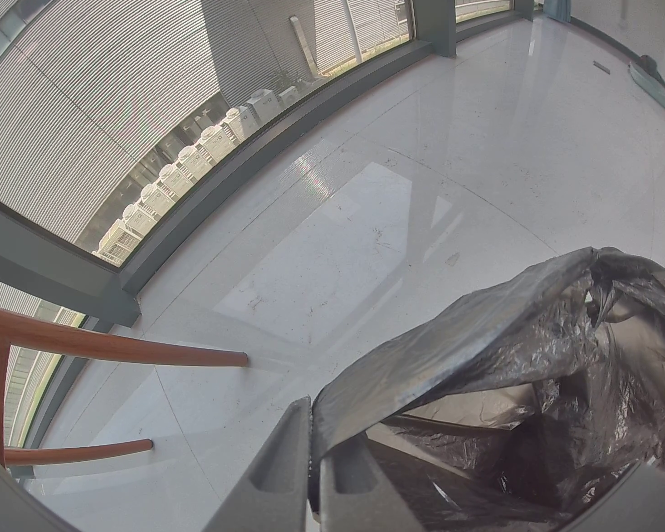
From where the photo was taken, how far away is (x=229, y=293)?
0.482 meters

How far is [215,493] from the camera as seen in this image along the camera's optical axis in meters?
0.298

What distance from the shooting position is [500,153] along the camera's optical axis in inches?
19.23

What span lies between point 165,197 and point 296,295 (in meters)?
0.488

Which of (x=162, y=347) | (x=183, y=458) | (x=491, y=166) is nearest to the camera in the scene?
(x=162, y=347)

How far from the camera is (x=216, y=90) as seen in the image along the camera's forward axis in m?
0.487

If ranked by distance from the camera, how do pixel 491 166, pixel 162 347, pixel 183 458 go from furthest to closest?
pixel 491 166
pixel 183 458
pixel 162 347

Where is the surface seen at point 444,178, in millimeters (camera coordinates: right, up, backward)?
(248, 193, -488)

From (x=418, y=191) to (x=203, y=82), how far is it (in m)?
0.583

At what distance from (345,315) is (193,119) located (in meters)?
0.609

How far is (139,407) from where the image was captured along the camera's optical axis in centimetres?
40.3

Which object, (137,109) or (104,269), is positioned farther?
(104,269)

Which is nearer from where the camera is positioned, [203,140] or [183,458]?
[183,458]

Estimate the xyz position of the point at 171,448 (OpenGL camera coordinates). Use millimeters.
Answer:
(-339, -394, -349)

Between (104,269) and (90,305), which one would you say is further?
(104,269)

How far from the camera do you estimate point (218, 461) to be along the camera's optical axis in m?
0.329

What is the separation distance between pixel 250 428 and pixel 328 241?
0.390m

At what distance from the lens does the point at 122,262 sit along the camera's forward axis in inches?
21.51

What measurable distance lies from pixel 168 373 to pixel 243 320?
23.6cm

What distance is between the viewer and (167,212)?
1.907 ft

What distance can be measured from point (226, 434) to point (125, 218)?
0.609m

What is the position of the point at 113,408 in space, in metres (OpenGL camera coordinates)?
(-0.596, -0.390, -0.412)

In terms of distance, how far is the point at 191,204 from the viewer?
0.569m
